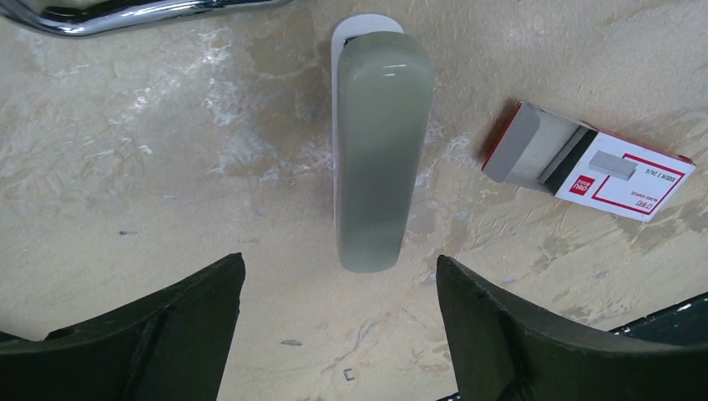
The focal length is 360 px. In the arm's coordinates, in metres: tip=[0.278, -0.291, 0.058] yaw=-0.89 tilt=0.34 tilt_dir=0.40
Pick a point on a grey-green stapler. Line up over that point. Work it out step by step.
Grey-green stapler: pixel (380, 150)
Spot straight below the gripper: (339, 251)
Offset right in the image ≈ 0.014 m
Offset up in the image ≈ 0.052 m
Image right, in the arm's axes = (cos(yaw), sin(yaw)) = (cos(-0.89), sin(-0.89)) = (0.629, -0.777)
Image up, in the arm's axes = (-sin(yaw), cos(yaw)) = (0.777, 0.629)
Move = offset right × image right + offset up × image up = 0.014 × (0.629, -0.777) + 0.052 × (0.777, 0.629) = (0.049, 0.022) m
New position = tip + move = (0.278, -0.291) + (0.049, 0.022) = (0.327, -0.269) m
Length of the move = √(0.049² + 0.022²) = 0.054 m
Lined up before the move (within 0.02 m)? 0.054 ≥ 0.02, so no
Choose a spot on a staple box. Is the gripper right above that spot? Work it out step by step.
Staple box: pixel (601, 167)
Spot straight below the gripper: (339, 251)
Offset right in the image ≈ 0.131 m
Offset up in the image ≈ 0.024 m
Image right, in the arm's axes = (cos(yaw), sin(yaw)) = (cos(-0.89), sin(-0.89)) = (0.629, -0.777)
Image up, in the arm's axes = (-sin(yaw), cos(yaw)) = (0.777, 0.629)
Move = offset right × image right + offset up × image up = 0.131 × (0.629, -0.777) + 0.024 × (0.777, 0.629) = (0.101, -0.087) m
New position = tip + move = (0.278, -0.291) + (0.101, -0.087) = (0.379, -0.378) m
Length of the move = √(0.101² + (-0.087)²) = 0.133 m
Lined up (within 0.02 m)? 0.133 ≥ 0.02, so no
